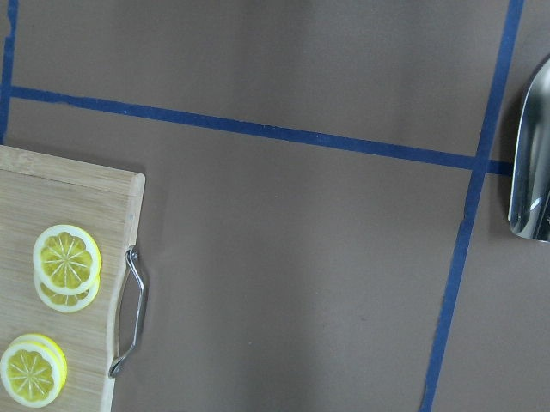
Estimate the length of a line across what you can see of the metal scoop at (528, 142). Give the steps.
Actual size ≈ 11.0 cm
Edge pixels: (528, 84), (528, 238)
Size in pixels = 238 - 84 = 154 px
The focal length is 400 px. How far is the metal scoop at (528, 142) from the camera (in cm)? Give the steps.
Depth = focal length · actual size / size in pixels = 400 · 11.0 / 154 = 28.6 cm
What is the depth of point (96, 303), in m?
0.335
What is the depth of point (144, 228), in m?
0.342
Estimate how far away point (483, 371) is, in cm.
31.7
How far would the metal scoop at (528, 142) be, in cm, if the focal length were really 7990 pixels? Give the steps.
Depth = focal length · actual size / size in pixels = 7990 · 11.0 / 154 = 570.7 cm
